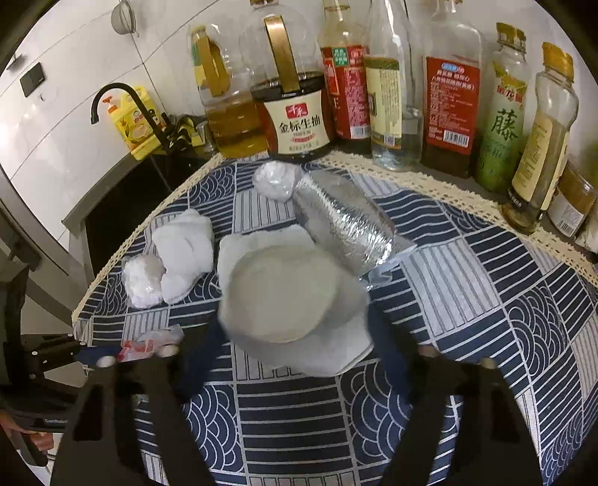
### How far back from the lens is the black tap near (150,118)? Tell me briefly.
486 mm.

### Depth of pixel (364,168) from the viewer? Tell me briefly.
Somewhere near 264 mm.

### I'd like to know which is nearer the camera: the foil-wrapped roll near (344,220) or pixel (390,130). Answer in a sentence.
That would be the foil-wrapped roll near (344,220).

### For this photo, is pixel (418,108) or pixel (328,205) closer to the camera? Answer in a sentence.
Pixel (328,205) is nearer the lens.

